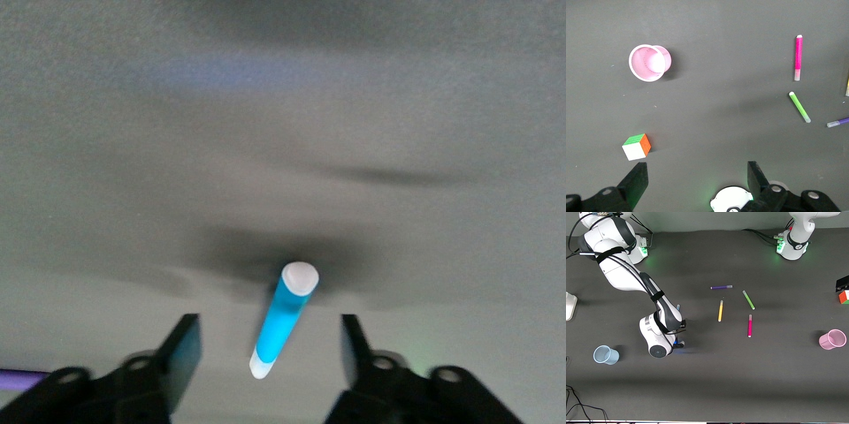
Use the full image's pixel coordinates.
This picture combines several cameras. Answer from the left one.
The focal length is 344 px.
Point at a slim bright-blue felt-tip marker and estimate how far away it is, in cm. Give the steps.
Position in the image: (283, 318)
Edge pixels: (267, 312), (293, 327)
Apparent span = sqrt((293 - 267)^2 + (327 - 312)^2) = 30 px
Physical span: about 1.4 cm
Distance from the camera = focal length * physical span / apparent span = 344 * 1.4 / 30 = 16.1 cm
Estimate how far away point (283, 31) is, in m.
0.07
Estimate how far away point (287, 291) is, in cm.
14.0
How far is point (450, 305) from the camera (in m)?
0.16
